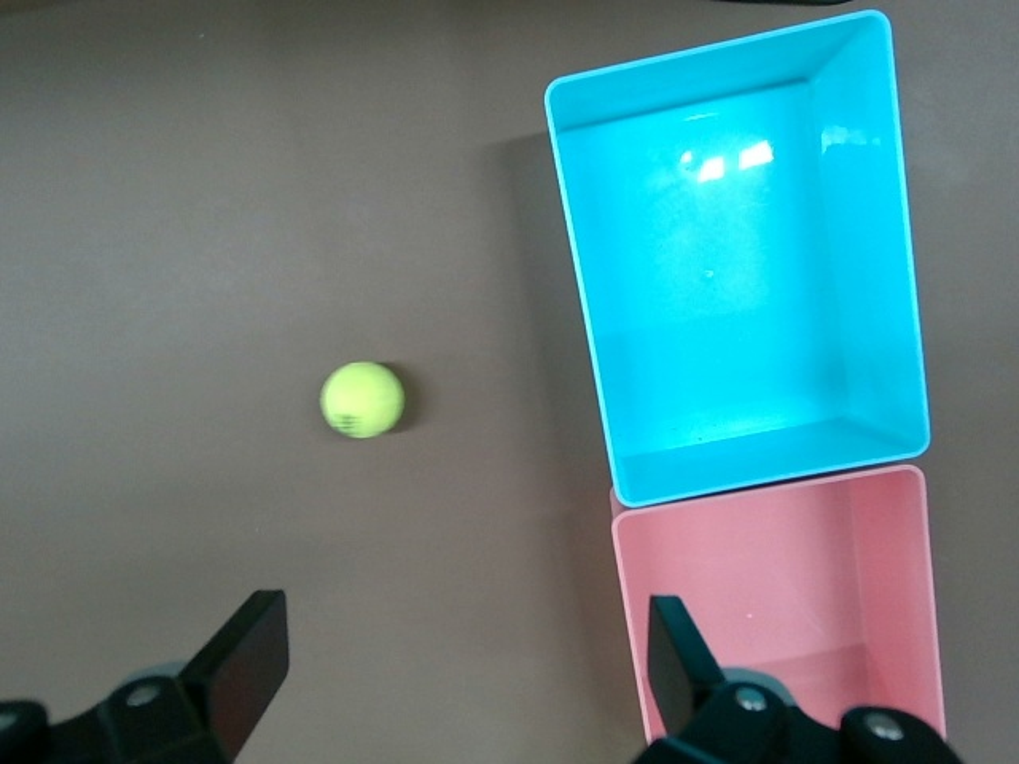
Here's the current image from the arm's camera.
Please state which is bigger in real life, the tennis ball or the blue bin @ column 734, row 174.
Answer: blue bin
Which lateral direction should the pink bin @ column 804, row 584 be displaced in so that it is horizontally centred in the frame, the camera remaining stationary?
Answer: left
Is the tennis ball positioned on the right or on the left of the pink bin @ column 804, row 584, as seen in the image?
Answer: left
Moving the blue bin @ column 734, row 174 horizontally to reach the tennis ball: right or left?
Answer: left
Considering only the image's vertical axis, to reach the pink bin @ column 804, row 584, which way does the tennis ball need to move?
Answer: down
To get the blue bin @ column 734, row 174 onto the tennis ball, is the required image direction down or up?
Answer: down
